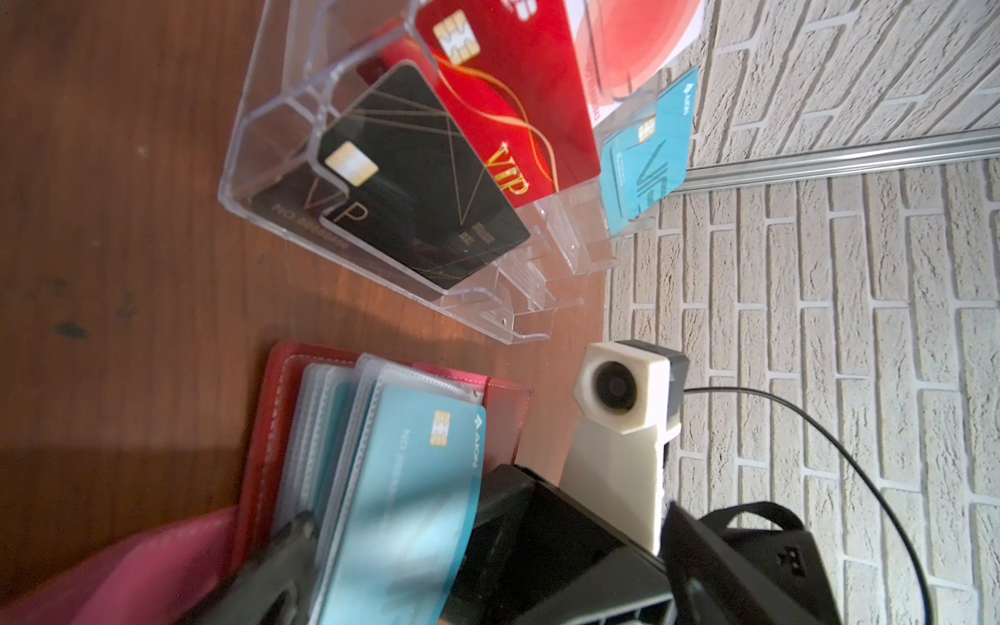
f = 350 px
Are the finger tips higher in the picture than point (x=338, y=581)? yes
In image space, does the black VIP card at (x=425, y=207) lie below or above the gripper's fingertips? above
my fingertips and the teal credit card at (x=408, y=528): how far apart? 2.5 cm
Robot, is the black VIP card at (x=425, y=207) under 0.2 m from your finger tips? yes
